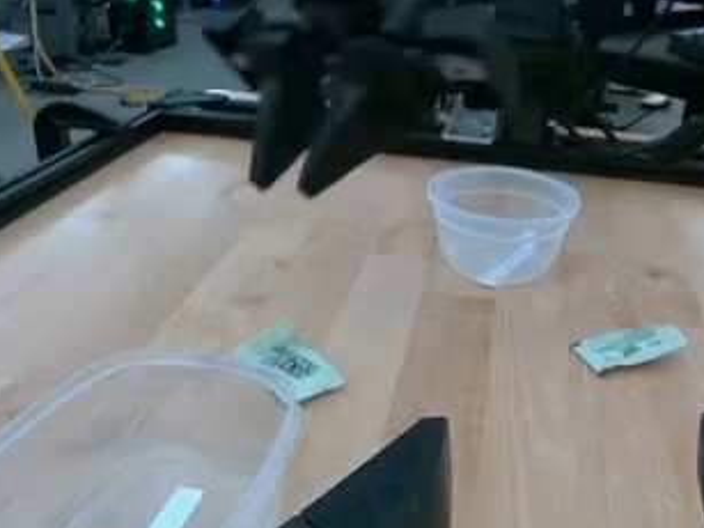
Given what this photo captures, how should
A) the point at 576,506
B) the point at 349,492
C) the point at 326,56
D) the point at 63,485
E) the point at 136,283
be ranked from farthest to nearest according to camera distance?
the point at 136,283 → the point at 326,56 → the point at 63,485 → the point at 576,506 → the point at 349,492

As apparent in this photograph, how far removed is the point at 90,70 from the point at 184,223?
3.661 meters

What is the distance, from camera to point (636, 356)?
0.413 meters

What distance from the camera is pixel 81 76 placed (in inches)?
151.37

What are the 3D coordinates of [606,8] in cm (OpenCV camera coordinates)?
(35.3, -35.7, 100.3)

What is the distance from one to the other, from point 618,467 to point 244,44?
11.41 inches

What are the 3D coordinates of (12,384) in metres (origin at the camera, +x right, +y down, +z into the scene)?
(-0.166, 0.062, 0.409)

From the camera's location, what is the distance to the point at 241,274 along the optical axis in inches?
20.40

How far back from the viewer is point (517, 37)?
0.671 metres

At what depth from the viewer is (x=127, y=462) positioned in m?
0.350

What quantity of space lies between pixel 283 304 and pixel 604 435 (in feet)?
0.714

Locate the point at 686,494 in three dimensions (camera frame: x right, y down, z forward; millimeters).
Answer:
(154, 107, 316)

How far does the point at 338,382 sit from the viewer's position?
1.321 feet

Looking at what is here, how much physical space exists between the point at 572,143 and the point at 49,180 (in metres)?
0.473

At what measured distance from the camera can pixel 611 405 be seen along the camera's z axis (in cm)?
37.8

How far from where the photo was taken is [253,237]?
22.53 inches

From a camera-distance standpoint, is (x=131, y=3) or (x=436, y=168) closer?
(x=436, y=168)

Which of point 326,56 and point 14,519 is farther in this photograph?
point 326,56

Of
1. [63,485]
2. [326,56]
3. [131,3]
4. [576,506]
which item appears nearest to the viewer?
[576,506]

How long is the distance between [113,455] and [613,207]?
1.511 feet

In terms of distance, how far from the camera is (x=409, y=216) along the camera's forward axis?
61.3 cm

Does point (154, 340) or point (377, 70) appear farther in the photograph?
point (154, 340)

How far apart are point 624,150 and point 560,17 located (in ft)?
0.502
